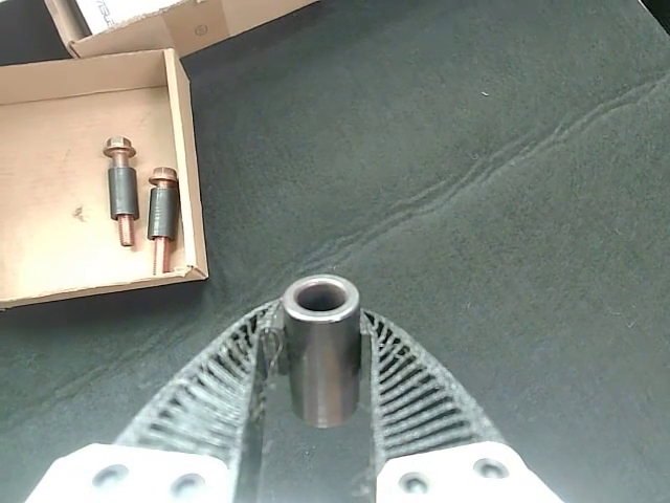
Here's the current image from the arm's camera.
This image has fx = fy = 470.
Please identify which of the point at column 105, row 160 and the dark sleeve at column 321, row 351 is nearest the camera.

dark sleeve at column 321, row 351

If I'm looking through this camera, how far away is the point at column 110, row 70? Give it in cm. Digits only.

32.8

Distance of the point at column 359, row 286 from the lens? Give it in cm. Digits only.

32.4

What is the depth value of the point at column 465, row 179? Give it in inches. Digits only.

13.6

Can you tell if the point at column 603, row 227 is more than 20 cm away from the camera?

yes

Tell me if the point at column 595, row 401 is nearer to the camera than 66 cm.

yes

